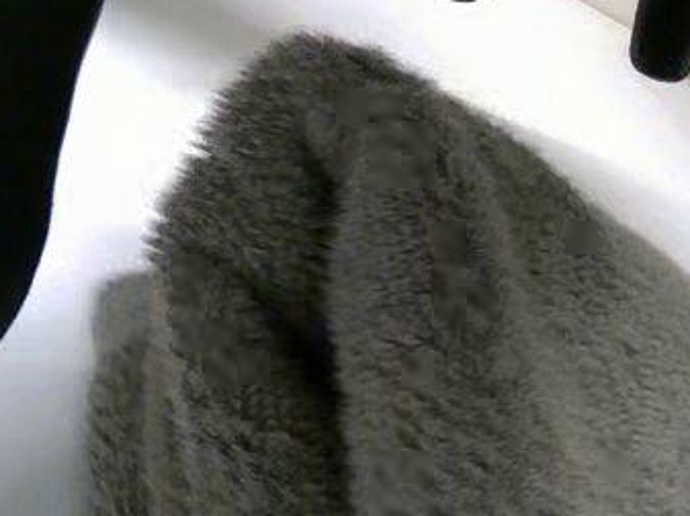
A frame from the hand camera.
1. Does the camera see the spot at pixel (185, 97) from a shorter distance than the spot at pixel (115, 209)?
no
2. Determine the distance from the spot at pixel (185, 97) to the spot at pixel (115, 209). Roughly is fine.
79 millimeters
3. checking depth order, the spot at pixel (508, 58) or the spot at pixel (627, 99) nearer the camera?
the spot at pixel (508, 58)
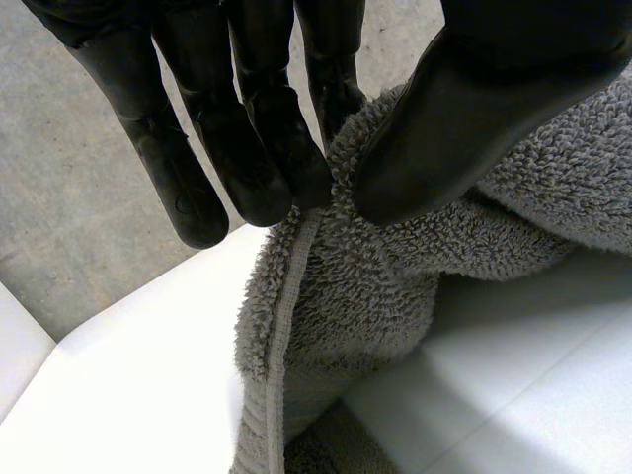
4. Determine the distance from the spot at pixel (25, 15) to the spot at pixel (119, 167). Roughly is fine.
215 millimeters
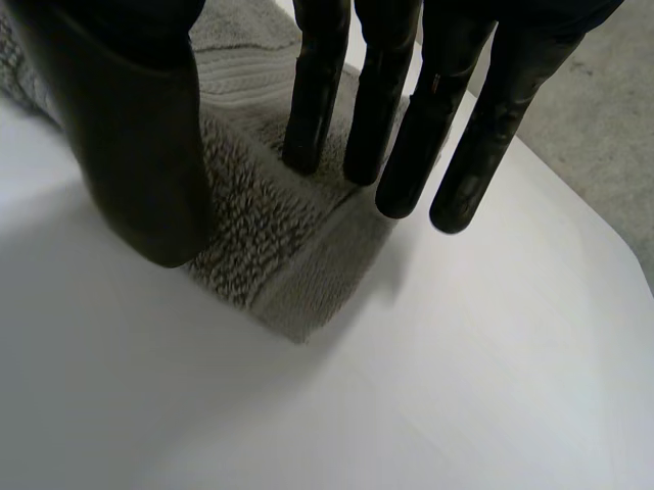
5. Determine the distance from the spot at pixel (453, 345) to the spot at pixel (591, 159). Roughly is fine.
505 millimeters
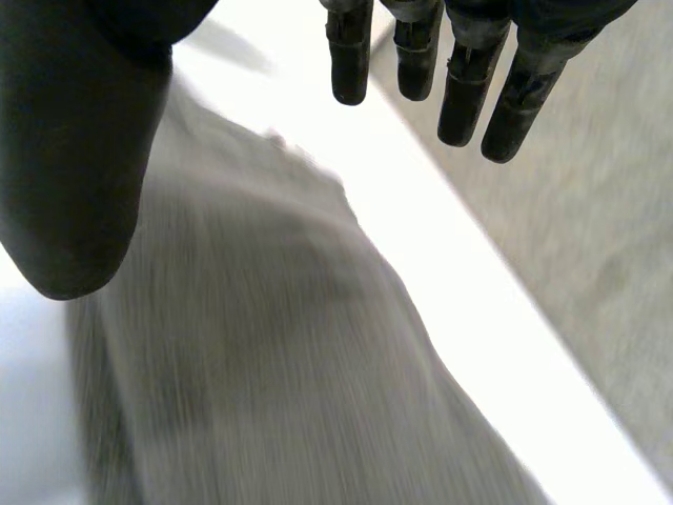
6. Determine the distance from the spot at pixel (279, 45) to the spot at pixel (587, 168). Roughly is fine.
469 millimeters
